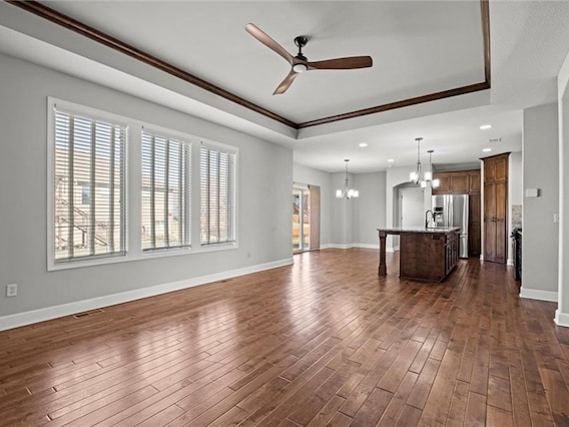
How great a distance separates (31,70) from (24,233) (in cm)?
180

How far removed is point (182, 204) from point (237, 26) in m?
2.91

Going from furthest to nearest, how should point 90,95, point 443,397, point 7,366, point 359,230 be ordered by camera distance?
point 359,230 → point 90,95 → point 7,366 → point 443,397

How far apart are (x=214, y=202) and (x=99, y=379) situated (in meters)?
3.62

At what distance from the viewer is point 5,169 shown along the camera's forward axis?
10.8 ft

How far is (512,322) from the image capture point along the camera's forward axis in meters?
3.32

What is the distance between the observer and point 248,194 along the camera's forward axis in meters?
6.25

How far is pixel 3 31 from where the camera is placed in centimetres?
288

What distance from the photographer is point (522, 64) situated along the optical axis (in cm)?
320

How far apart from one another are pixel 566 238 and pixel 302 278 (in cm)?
390

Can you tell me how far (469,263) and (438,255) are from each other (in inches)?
117

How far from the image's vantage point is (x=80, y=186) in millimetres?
3841

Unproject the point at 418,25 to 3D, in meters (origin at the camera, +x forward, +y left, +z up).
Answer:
(3.02, -1.37, 1.93)

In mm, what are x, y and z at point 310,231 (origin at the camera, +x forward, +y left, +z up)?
(10481, -908, -615)

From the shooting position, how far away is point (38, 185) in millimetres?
3498

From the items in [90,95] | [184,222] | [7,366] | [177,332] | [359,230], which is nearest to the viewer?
[7,366]

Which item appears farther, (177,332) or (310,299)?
(310,299)

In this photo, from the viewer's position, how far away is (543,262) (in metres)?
4.20

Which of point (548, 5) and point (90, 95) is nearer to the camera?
point (548, 5)

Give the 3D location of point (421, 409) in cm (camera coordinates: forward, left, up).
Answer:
(184, -86, -123)

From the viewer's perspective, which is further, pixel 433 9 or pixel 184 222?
pixel 184 222

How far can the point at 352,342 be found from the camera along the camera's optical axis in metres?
2.83

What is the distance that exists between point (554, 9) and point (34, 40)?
4.63 meters
